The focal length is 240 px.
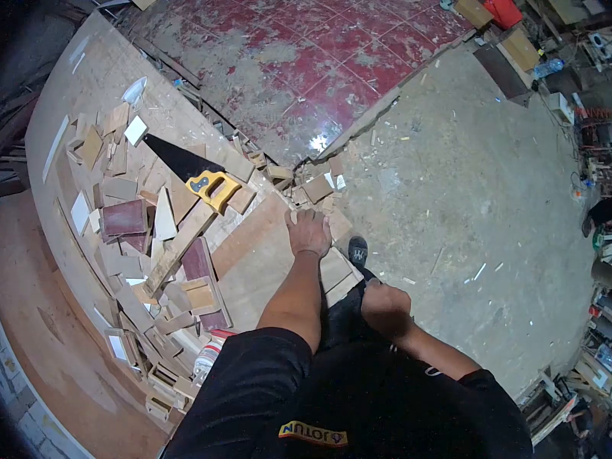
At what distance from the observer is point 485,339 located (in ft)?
4.790

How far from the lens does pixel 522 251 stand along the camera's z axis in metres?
1.311

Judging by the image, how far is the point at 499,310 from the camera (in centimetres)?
140.7

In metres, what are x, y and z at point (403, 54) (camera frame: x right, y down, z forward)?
(0.531, -1.022, 0.995)

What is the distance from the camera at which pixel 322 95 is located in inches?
43.64

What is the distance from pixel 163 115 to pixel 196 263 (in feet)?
1.622

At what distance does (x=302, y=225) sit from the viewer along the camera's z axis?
0.582m

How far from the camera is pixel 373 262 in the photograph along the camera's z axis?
1.374 m

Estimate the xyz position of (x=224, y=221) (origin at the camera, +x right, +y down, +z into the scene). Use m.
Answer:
(-0.230, -0.025, 0.641)

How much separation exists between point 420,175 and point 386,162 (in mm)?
224

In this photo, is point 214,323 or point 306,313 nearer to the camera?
point 306,313

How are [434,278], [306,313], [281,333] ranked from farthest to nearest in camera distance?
1. [434,278]
2. [306,313]
3. [281,333]

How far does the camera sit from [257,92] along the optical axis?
114.0cm

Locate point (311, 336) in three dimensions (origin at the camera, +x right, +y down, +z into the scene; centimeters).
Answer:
(0.6, 14.3, 29.5)

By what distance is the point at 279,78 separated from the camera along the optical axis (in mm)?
1109

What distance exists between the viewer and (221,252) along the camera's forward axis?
25.74 inches

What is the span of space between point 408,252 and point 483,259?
66.3 centimetres

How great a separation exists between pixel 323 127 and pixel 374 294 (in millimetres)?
976

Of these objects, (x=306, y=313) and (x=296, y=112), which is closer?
(x=306, y=313)

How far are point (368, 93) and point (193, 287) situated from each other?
1198 mm

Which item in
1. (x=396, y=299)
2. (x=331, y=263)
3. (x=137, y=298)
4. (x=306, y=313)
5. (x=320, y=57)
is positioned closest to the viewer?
(x=306, y=313)

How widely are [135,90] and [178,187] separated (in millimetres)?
445

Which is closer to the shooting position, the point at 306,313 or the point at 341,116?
the point at 306,313
